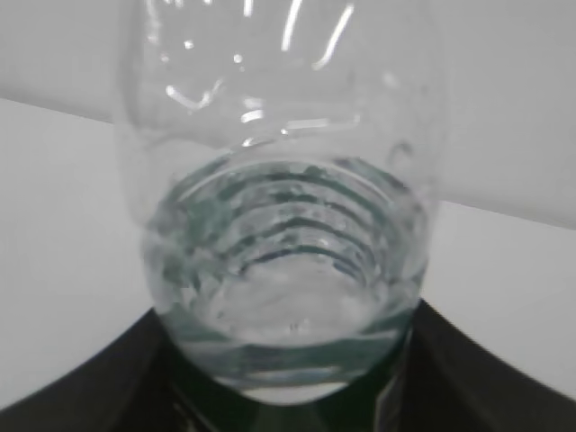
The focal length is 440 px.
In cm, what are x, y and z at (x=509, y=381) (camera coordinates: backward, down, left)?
(-7.2, 2.9, -3.5)

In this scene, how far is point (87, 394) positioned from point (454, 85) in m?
0.338

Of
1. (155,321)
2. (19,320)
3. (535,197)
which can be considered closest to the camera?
(155,321)

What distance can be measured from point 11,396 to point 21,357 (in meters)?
0.024

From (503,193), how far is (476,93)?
94 mm

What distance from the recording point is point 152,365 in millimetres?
78

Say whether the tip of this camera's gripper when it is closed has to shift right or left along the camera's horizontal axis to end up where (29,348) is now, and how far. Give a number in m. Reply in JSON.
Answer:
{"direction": "left", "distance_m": 0.145}

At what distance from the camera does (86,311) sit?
0.273 meters

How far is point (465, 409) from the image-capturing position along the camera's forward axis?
6.4cm

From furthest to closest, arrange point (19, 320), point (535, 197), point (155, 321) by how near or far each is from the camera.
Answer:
1. point (535, 197)
2. point (19, 320)
3. point (155, 321)

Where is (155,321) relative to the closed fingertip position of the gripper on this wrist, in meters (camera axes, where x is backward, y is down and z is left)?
(0.028, 0.000, 0.027)

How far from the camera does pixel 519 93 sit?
0.331 m

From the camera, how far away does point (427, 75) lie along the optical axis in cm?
32.5

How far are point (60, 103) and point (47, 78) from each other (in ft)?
0.093

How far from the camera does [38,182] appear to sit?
0.393 metres

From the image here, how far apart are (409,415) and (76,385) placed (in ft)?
0.212

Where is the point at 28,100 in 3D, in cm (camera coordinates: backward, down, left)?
(-51.2, -11.5, 30.1)

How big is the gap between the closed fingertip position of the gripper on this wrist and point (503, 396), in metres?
0.064

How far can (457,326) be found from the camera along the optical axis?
0.282 m

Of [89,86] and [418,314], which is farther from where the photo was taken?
[89,86]

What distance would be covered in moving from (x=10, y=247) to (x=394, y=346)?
31.2 cm

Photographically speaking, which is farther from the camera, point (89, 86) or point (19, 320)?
point (89, 86)

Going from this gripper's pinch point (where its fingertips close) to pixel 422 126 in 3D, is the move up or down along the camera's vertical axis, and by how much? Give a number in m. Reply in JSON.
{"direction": "up", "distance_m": 0.082}

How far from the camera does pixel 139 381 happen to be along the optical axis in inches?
2.84

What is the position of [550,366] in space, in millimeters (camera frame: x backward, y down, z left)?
(-259, 97, -151)

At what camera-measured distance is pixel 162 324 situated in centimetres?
9.3

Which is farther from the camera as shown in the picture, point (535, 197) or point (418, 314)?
point (535, 197)
